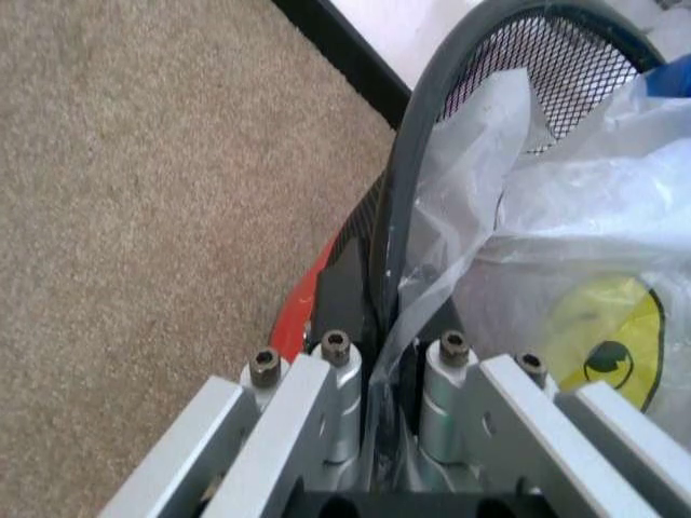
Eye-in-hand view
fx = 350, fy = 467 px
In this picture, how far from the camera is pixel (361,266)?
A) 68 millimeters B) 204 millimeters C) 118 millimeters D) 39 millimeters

C) 118 millimeters

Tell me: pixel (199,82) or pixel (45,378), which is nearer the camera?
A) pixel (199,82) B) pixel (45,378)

B) pixel (45,378)

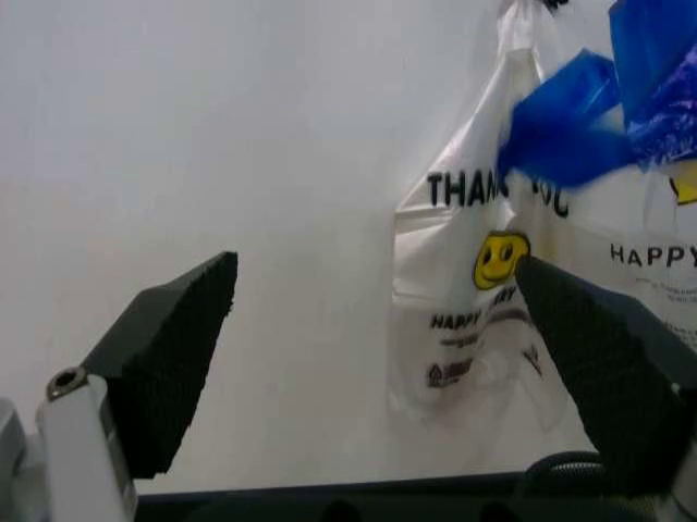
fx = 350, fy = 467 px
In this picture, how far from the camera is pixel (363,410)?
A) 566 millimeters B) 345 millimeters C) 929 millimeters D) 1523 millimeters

A) 566 millimeters

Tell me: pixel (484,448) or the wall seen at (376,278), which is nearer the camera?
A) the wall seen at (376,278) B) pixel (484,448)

A) the wall seen at (376,278)

